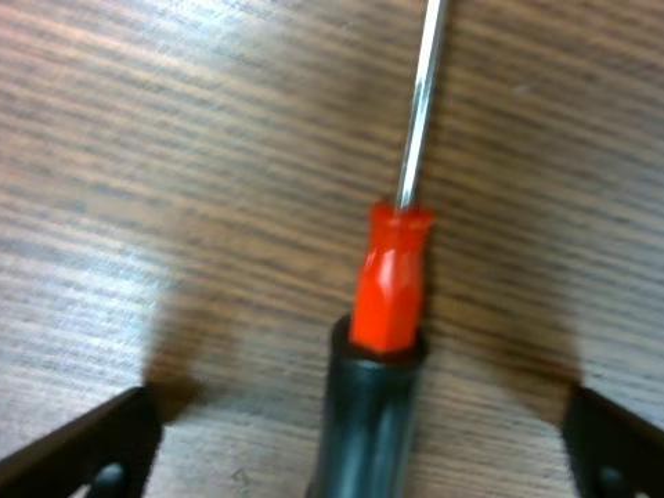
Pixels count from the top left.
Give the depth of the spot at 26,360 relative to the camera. ~10.2 centimetres
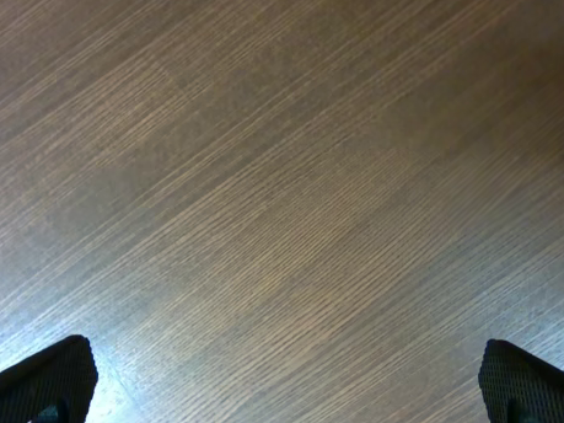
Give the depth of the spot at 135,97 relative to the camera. ~29.9 centimetres
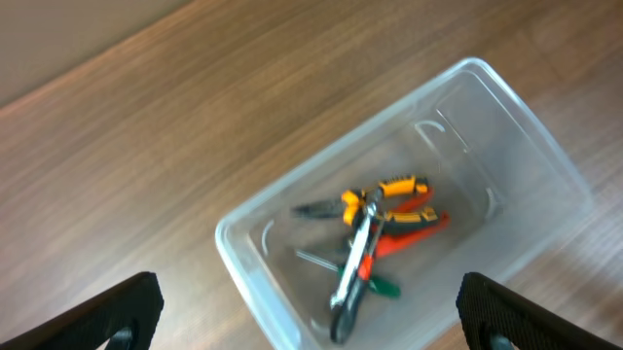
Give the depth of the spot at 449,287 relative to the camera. ~36.6 centimetres
